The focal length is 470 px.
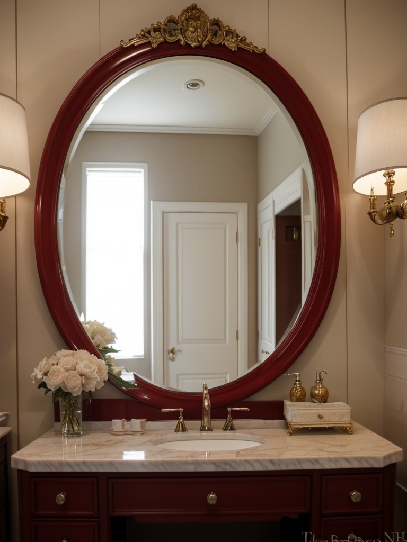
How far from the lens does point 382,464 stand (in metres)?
1.53

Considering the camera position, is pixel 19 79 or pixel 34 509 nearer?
pixel 34 509

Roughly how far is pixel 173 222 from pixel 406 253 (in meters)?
0.94

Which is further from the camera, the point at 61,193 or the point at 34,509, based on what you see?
the point at 61,193

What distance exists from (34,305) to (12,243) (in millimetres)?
271

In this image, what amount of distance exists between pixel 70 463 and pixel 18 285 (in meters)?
0.78

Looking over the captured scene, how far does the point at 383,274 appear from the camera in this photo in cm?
202

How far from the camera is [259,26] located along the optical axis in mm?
2002

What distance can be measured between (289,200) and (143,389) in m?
0.98

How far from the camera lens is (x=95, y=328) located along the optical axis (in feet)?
6.17

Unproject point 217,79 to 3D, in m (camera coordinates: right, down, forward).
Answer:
(0.06, -0.81, 1.97)

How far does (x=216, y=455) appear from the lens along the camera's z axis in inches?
61.0

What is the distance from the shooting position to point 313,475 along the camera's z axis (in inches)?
60.7

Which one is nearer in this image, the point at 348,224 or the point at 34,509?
the point at 34,509

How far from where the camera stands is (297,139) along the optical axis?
1.99 meters

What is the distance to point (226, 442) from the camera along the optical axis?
71.4 inches

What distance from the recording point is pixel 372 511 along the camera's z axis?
1.57m

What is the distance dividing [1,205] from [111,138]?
50cm

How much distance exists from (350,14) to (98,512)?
220cm

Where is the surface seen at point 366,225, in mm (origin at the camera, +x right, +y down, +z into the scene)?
(705, -198, 2021)

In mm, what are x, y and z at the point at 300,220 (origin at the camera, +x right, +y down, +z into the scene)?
(404, -211, 1957)
